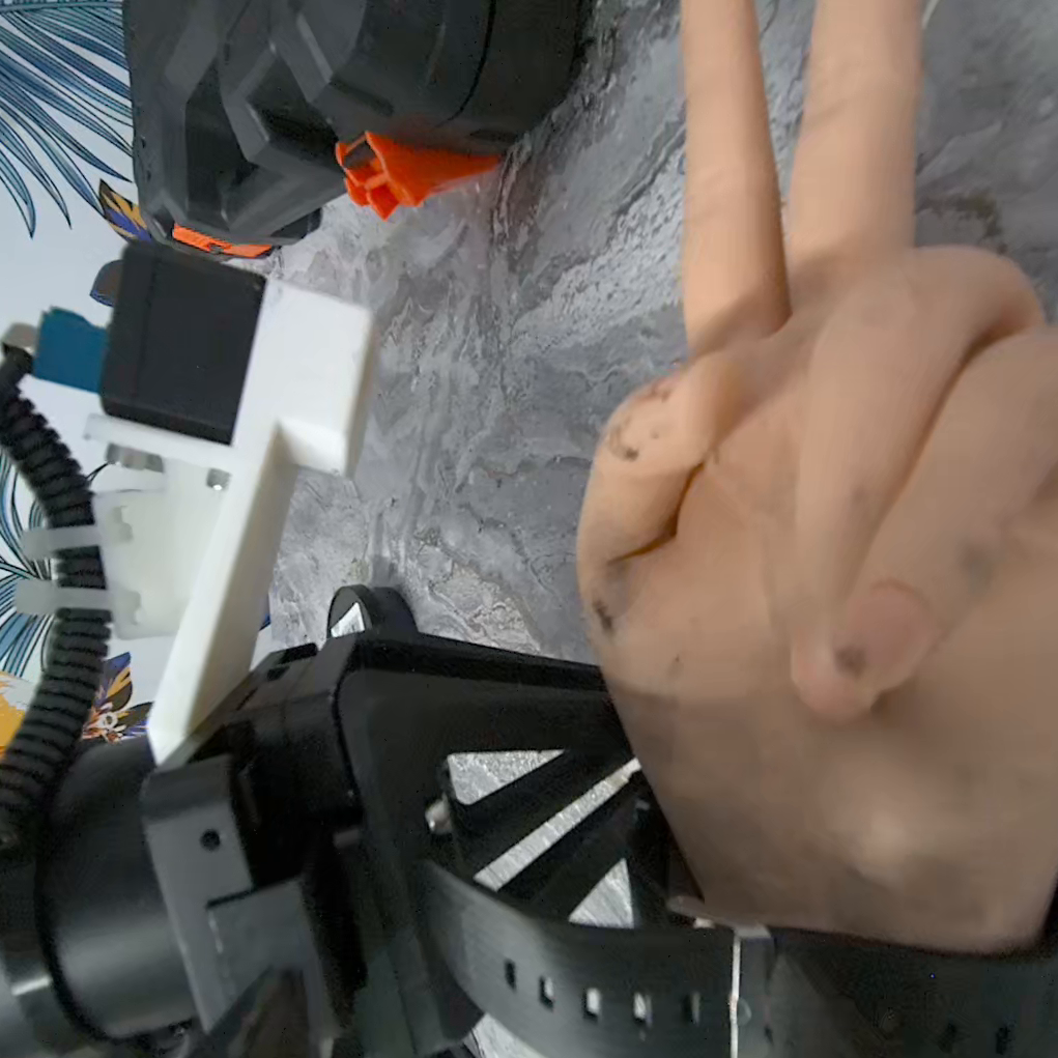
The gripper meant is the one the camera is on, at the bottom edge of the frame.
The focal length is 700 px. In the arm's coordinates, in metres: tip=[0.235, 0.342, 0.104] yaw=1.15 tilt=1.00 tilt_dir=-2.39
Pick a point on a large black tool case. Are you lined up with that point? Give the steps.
Large black tool case: pixel (257, 80)
Where the gripper would land if it went straight down: (588, 985)
Gap right in the image ~ -0.186 m
Gap up in the image ~ 0.192 m
Image right, in the arm's axes = (cos(yaw), sin(yaw)) = (cos(1.15), sin(1.15)) = (0.408, 0.913)
Image up, in the arm's axes = (-sin(yaw), cos(yaw)) = (-0.913, 0.408)
Move = gap right * image right + gap up * image up = -0.186 * (0.408, 0.913) + 0.192 * (-0.913, 0.408) = (-0.251, -0.091) m
Target = tip + move = (0.235, 0.342) + (-0.251, -0.091) = (-0.016, 0.251) m
Distance to move = sqrt((-0.251)**2 + (-0.091)**2) = 0.267 m
Lined up (within 0.02 m)? 0.267 >= 0.02, so no
